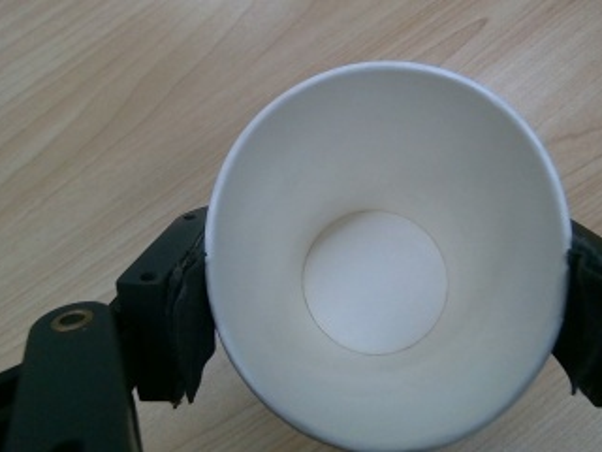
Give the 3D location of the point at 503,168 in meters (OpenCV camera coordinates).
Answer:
(0.045, -0.013, 0.088)

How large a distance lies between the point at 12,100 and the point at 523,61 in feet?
0.743

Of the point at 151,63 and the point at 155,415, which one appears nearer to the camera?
the point at 155,415

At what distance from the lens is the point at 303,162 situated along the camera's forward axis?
102 millimetres

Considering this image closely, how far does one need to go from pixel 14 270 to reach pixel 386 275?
14.8 cm

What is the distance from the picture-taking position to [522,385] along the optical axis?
7.1 centimetres

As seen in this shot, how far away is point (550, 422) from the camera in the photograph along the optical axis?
0.137m

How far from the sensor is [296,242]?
132mm

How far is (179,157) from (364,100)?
106mm

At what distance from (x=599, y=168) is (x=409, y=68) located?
0.121 metres

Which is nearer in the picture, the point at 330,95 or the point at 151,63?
the point at 330,95

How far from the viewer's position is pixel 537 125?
16.2 centimetres

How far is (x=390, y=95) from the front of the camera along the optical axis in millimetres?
90

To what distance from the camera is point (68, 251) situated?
0.561ft

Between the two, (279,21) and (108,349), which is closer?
(108,349)

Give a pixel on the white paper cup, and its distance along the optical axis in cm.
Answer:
(379, 274), 14.5 cm

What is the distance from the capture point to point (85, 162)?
179 mm

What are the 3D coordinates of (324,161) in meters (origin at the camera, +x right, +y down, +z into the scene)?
(0.006, -0.017, 0.107)
